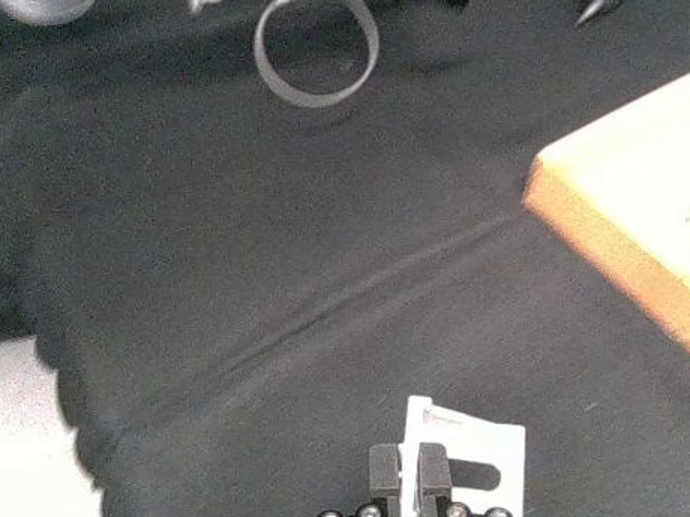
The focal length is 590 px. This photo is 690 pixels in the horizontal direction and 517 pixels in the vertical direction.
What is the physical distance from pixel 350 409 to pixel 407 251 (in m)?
0.102

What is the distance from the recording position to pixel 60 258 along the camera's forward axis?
34.1 cm

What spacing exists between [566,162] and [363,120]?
0.458 ft

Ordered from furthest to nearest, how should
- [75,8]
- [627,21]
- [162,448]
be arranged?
[627,21]
[75,8]
[162,448]

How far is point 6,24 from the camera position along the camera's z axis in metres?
0.475

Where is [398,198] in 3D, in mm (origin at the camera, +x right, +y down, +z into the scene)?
(33, -38, 368)

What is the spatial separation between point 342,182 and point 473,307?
0.385 feet

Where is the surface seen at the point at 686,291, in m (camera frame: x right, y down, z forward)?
(0.171, 0.017, 0.289)

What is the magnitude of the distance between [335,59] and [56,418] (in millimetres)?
842

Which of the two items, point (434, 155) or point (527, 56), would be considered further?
point (527, 56)

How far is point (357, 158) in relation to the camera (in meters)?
0.389

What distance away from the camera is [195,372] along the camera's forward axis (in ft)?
0.981

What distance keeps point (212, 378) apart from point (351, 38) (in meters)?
0.301

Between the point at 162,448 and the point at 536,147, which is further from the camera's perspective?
the point at 536,147

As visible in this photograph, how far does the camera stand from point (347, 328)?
31.4 centimetres

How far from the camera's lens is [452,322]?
0.315 m

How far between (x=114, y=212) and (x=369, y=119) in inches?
7.05

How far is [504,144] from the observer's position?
15.71 inches

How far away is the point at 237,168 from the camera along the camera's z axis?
1.254ft

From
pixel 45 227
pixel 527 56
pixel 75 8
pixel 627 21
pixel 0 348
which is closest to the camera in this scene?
pixel 75 8

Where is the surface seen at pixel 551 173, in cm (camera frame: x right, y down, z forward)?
(11.8, -4.9, 33.4)

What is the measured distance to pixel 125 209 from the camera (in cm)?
36.2
